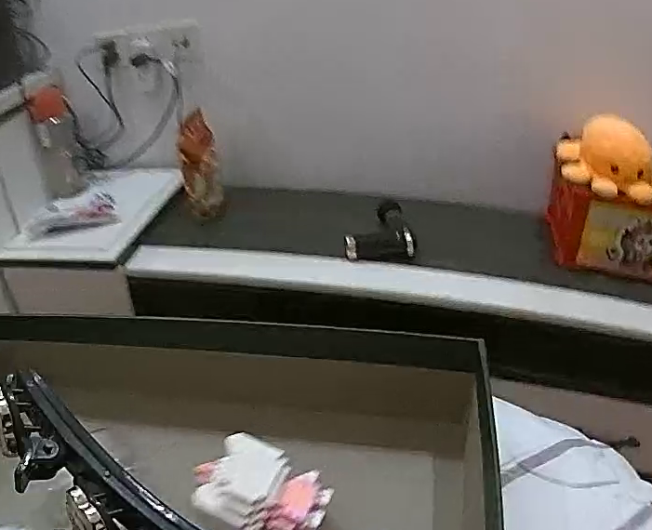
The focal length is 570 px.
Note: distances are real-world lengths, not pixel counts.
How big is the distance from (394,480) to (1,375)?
0.753ft

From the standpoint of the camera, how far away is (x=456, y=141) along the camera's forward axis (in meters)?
1.154

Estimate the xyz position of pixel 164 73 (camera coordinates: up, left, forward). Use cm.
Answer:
(42.8, 32.7, 116.8)

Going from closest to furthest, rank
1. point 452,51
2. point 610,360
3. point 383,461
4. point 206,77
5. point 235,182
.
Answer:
point 383,461 < point 610,360 < point 452,51 < point 206,77 < point 235,182

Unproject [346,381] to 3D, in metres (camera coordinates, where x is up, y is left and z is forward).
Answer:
(-0.056, -0.010, 0.274)

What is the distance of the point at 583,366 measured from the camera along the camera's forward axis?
3.040ft

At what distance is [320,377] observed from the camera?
0.903 feet

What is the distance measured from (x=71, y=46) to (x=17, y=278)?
1.811ft

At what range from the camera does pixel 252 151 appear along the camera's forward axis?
124.1 centimetres

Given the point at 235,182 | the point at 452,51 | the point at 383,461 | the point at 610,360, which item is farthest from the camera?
the point at 235,182

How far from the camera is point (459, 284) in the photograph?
94.6 cm

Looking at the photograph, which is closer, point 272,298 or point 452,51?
point 272,298

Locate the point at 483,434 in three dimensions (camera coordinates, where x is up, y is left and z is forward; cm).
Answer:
(-6.7, -6.7, 22.6)

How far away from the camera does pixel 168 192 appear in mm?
1210

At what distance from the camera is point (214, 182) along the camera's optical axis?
113.9 centimetres

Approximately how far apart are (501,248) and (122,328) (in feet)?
2.934

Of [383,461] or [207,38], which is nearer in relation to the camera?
[383,461]

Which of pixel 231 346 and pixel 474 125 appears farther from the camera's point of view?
pixel 474 125

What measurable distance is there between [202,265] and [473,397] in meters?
0.799

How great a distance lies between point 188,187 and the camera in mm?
1118

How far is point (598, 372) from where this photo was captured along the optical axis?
92.4 cm

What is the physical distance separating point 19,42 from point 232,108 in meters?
0.522

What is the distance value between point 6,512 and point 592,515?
28.8 centimetres
